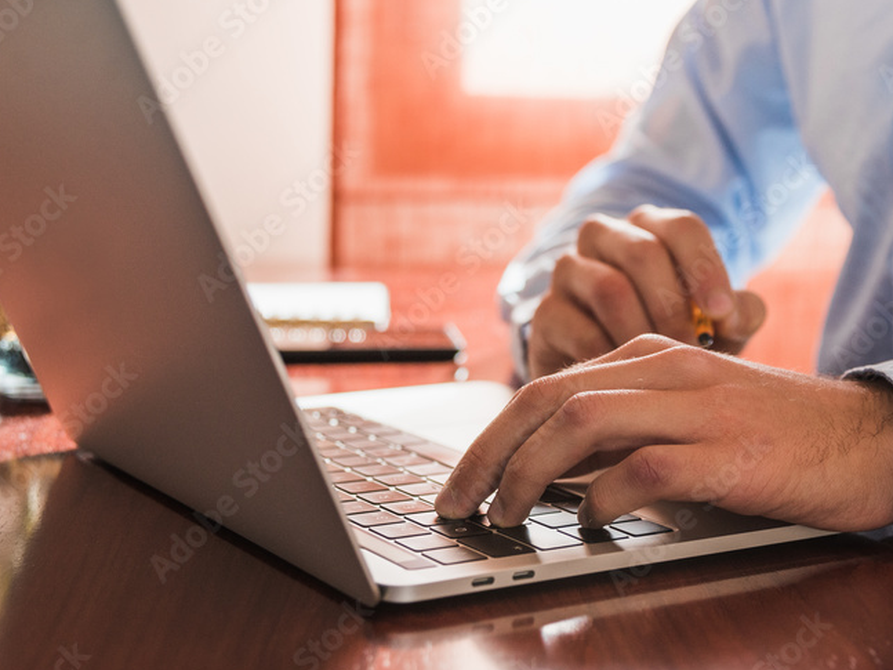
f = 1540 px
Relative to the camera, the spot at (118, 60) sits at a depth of 0.46 m.
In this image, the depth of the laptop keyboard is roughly 0.59 m.
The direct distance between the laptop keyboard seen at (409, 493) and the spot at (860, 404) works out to 0.18 m.
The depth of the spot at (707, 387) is 0.58 m.
